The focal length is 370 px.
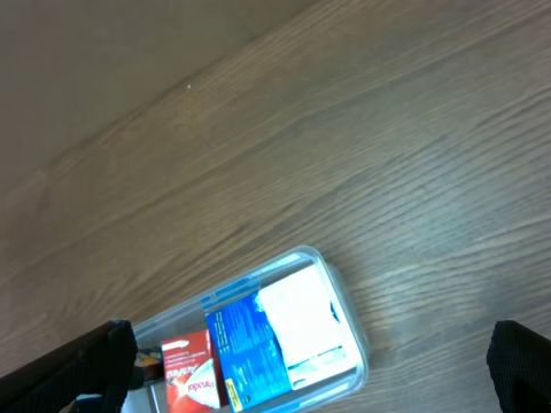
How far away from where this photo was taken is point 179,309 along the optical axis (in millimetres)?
463

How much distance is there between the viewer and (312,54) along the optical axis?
0.494 metres

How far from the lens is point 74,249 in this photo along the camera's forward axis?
61.5 centimetres

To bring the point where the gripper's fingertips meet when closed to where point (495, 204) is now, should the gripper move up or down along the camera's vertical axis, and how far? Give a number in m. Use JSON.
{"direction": "up", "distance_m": 0.036}

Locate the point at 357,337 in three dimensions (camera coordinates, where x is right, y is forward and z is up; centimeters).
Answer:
(8.3, 36.9, -13.2)

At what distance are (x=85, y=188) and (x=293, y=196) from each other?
1.207 feet

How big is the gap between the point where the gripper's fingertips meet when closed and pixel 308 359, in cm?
30.6

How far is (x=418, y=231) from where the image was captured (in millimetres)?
395

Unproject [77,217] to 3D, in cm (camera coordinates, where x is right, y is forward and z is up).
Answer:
(-31.7, 62.6, -1.8)

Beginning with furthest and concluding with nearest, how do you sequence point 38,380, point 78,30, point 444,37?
1. point 78,30
2. point 444,37
3. point 38,380

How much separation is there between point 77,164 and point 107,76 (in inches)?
7.28

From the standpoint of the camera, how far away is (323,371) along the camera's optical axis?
14.48 inches

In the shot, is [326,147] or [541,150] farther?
[326,147]

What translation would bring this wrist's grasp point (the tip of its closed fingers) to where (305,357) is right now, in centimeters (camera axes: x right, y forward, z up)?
(2.4, 28.2, -11.9)

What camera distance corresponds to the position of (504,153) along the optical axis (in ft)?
1.218

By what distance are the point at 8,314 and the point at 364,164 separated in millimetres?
628

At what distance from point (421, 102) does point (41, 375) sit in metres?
0.436

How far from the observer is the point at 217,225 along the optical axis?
1.665 feet

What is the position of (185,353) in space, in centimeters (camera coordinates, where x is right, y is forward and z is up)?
(-10.5, 45.1, -17.5)

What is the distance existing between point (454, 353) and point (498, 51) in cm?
33.1

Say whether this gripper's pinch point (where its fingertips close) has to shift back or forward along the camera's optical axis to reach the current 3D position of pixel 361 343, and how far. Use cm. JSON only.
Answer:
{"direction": "forward", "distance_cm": 27.3}

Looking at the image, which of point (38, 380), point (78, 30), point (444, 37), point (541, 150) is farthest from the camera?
point (78, 30)

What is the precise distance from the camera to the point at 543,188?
13.77 inches

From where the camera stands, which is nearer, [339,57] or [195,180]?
[339,57]

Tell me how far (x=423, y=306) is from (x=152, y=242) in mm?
376

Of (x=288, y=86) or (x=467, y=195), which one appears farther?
(x=288, y=86)

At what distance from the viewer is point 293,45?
509 mm
